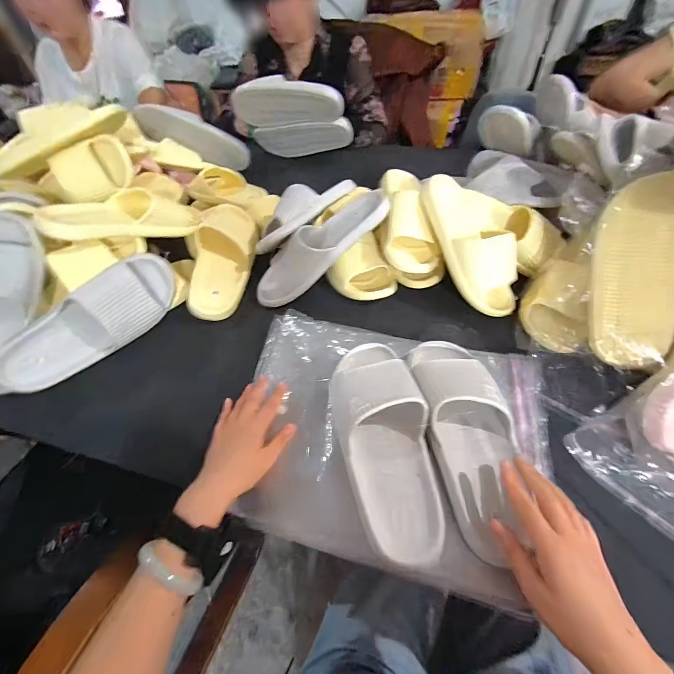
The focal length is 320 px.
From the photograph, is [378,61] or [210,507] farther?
[378,61]

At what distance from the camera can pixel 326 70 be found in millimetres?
966

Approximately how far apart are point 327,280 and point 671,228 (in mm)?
466

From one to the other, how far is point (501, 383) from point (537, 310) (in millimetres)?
145

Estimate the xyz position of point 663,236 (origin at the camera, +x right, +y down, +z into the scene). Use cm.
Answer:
(41.1, -12.7, 40.5)

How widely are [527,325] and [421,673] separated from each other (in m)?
0.517

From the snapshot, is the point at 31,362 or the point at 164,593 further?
the point at 31,362

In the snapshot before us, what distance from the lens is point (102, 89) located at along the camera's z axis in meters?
1.137

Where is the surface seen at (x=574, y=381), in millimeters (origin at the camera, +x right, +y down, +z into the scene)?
(319, 59, 433)

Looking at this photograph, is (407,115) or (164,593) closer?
(164,593)

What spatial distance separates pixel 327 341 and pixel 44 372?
43.3cm

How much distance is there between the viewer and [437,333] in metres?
0.528

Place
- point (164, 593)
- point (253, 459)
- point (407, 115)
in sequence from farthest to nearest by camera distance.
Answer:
1. point (407, 115)
2. point (253, 459)
3. point (164, 593)

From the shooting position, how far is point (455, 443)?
1.275 ft

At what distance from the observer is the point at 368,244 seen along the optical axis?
1.892 feet

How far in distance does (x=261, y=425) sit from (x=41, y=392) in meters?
0.377

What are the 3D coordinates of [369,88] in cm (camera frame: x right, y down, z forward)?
(9.7, -75.0, 96.9)

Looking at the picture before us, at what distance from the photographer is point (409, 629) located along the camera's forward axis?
490 millimetres

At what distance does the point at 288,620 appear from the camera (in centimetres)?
91.4

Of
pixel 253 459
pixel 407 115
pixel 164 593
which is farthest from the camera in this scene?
pixel 407 115

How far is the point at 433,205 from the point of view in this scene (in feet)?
1.714

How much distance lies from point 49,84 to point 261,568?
5.906ft

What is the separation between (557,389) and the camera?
43.9 cm
